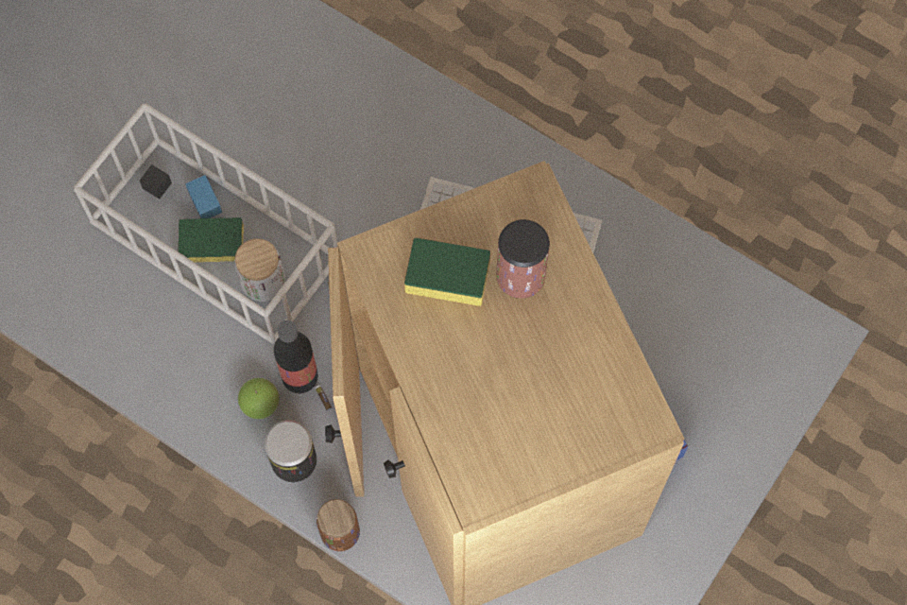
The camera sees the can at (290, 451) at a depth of 8.9 ft.
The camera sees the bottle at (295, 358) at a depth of 8.9 ft.
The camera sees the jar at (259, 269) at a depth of 9.2 ft.
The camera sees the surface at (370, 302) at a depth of 7.6 ft.
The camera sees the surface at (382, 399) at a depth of 9.3 ft.
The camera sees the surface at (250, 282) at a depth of 9.3 ft.
